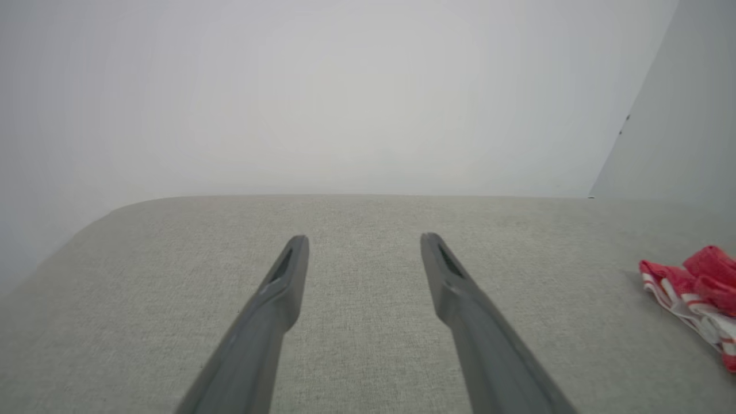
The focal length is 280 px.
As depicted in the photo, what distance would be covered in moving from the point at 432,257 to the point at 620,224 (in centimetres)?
47.7

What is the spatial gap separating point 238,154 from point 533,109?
2.150 feet

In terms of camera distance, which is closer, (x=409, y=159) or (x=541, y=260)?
(x=541, y=260)

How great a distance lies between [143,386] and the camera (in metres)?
0.192

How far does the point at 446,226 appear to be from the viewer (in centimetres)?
37.9

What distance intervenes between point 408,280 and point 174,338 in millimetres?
209

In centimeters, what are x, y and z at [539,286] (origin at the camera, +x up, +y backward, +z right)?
(-9.0, -28.3, 17.7)

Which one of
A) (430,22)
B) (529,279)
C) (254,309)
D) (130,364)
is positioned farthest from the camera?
(430,22)

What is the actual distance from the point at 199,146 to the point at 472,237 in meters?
0.552

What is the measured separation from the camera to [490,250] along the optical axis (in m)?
0.331

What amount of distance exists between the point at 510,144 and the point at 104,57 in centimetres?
83.5

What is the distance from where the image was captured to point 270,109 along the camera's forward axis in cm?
56.3

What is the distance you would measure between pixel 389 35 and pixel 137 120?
516 millimetres

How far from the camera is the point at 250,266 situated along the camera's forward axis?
299mm

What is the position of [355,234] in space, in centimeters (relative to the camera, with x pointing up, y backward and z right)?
(-4.6, -35.4, -1.3)

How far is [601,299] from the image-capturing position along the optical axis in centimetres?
27.1

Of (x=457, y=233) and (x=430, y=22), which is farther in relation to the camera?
(x=430, y=22)

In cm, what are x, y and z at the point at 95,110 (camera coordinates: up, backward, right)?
(16.8, -52.4, -52.1)

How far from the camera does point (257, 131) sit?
1.905 feet

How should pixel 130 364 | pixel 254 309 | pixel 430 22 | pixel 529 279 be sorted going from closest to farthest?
pixel 254 309
pixel 130 364
pixel 529 279
pixel 430 22

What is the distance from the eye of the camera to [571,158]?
701mm

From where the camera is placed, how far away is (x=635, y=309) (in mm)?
261

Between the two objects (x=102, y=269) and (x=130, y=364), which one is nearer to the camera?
(x=130, y=364)
